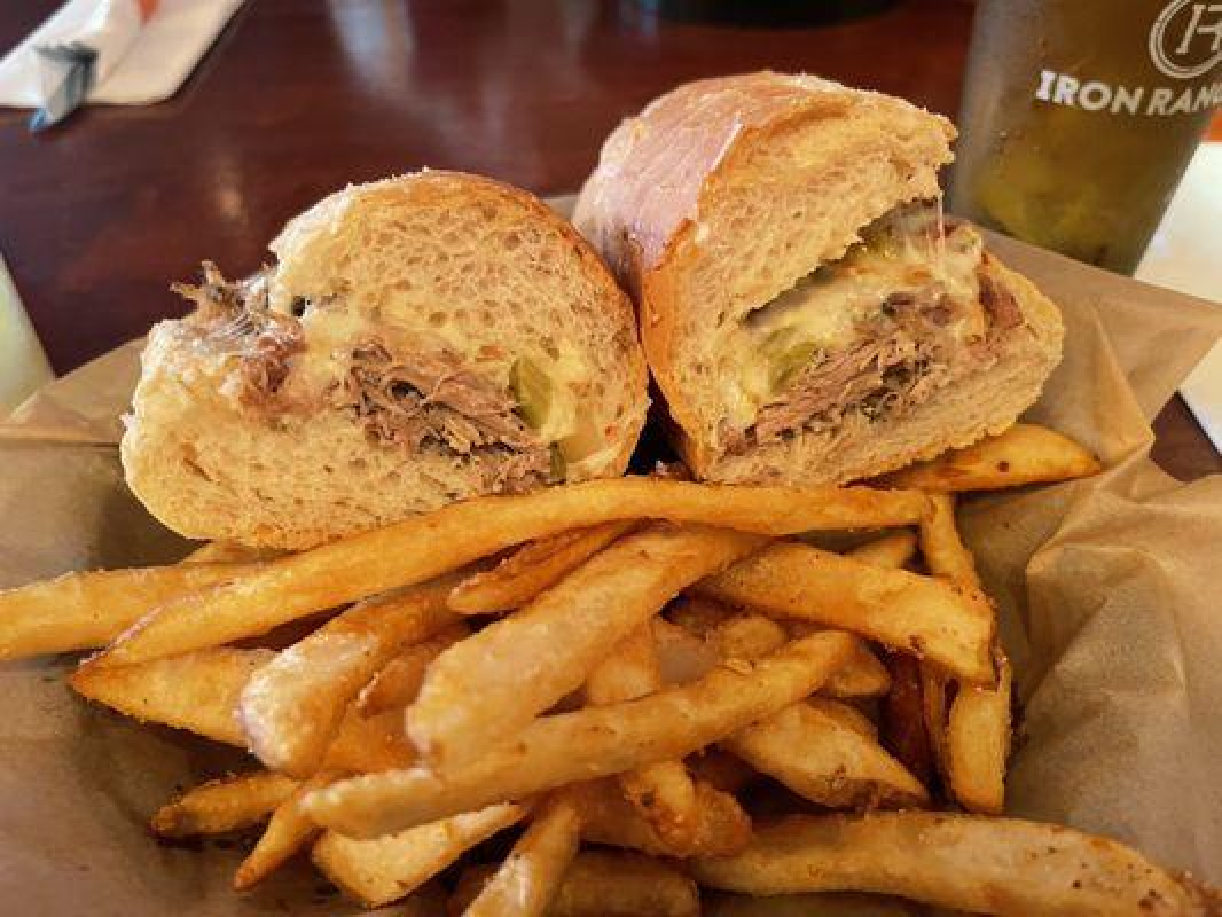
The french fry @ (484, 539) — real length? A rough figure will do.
5 in
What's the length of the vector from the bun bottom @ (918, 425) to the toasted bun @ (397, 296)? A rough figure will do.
4 in
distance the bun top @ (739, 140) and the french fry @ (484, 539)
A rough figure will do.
3 in
